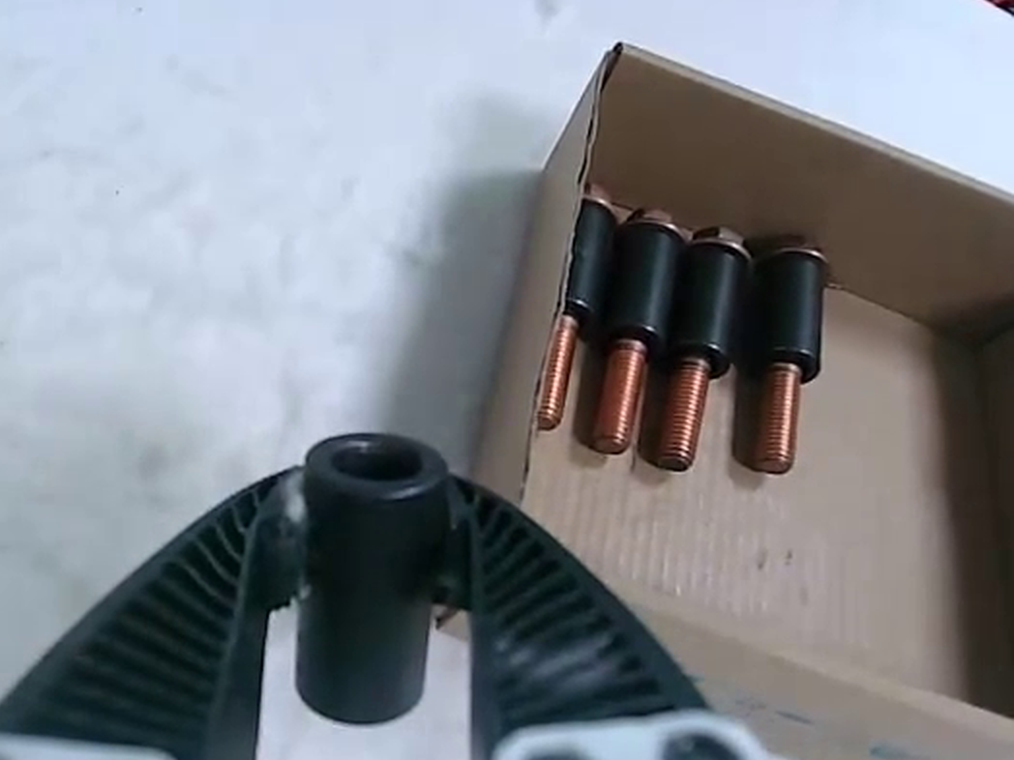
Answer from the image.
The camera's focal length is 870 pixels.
- What's the physical length of the black sleeve at (366, 579)? Tell me briefly.
- About 4.4 cm, I think.
- is the black sleeve at (366, 579) thinner than 3.4 cm across
(Y/N)
- Y.
- What's the camera's distance to the black sleeve at (366, 579)? Tell me briefly.
- Somewhere near 12.4 cm.
- I want to know how far the cardboard box at (782, 151) is from the camera. Tell me briefly.
- About 23.4 cm.
